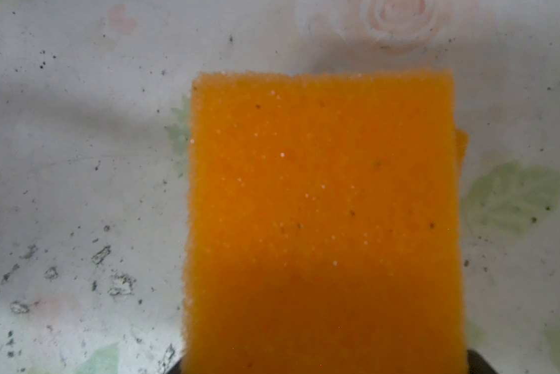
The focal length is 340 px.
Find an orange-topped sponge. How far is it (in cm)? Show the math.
Position in the image: (324, 362)
Endpoints: (186, 265), (460, 265)
Size in the image = 460 − 186 = 274 px
Physical size ≈ 6.8 cm
Distance from the camera = focal length × physical size ÷ size in the image = 340 × 6.8 ÷ 274 = 8.4 cm
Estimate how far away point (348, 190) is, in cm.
8.4
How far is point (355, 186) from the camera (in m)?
0.08
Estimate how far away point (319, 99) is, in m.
0.09
